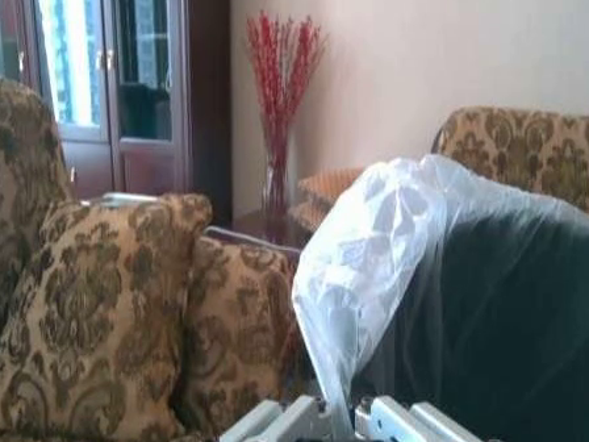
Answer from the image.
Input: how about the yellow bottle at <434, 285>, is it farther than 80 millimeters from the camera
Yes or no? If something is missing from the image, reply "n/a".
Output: n/a
